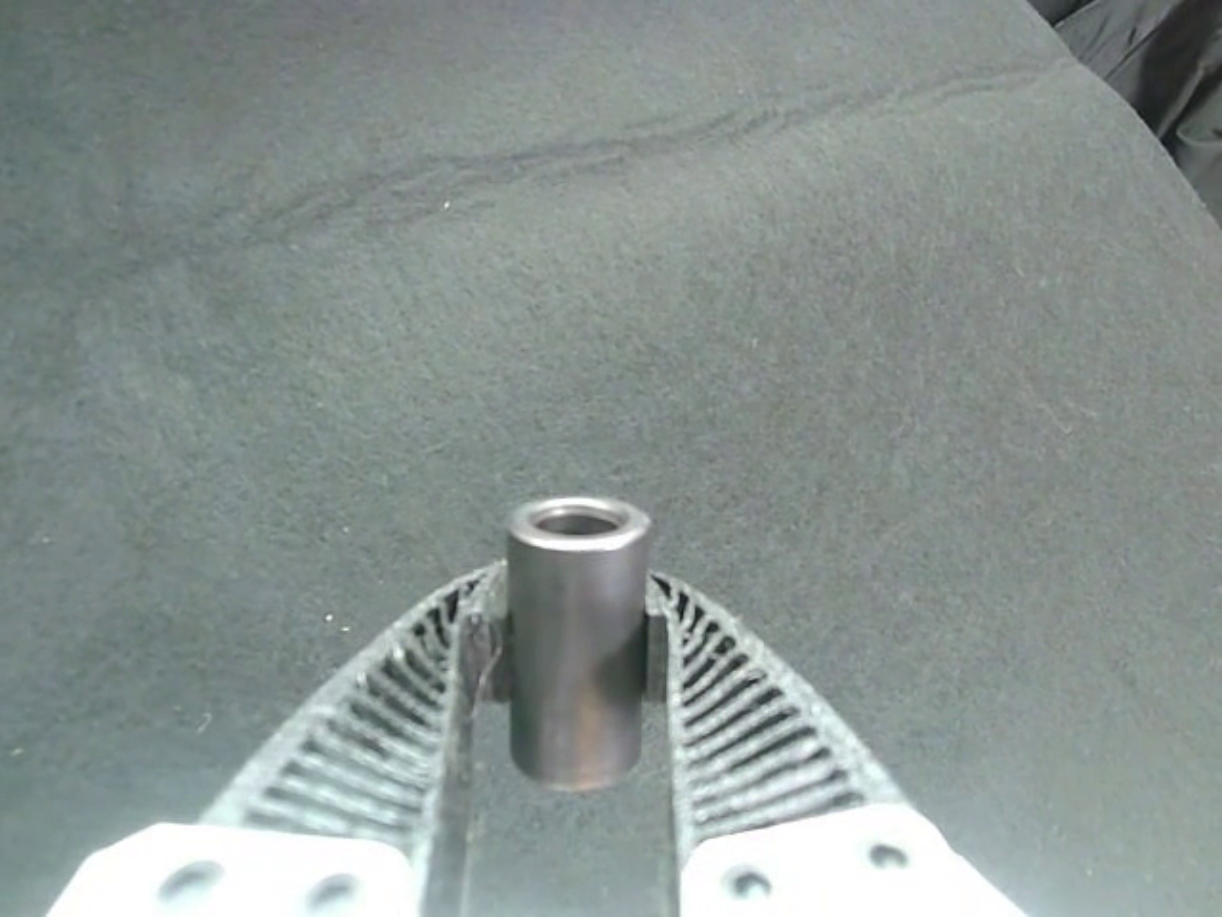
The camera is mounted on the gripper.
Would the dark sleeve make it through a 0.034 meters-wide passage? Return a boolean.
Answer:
True
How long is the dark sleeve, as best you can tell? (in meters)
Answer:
0.041 meters.
